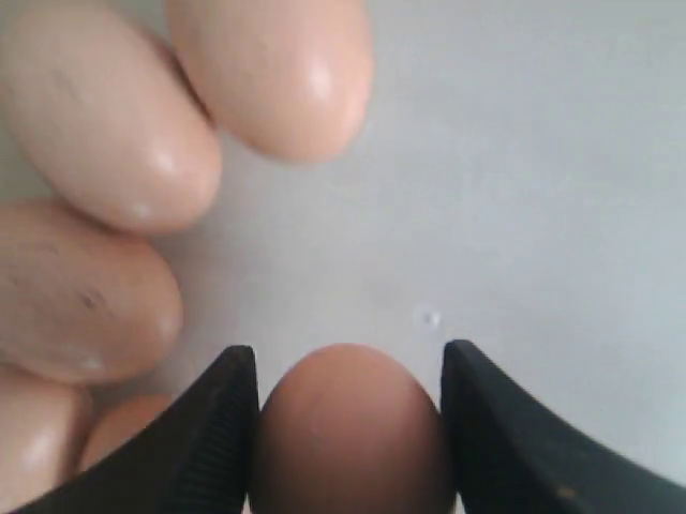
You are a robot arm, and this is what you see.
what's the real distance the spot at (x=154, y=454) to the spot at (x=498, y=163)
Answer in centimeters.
12.1 cm

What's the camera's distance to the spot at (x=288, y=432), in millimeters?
97 mm

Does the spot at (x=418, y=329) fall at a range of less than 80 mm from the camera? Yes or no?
no

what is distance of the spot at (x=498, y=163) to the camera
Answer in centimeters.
15.7 cm

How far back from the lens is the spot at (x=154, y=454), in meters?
0.076 m

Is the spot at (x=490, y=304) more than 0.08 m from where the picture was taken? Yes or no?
yes

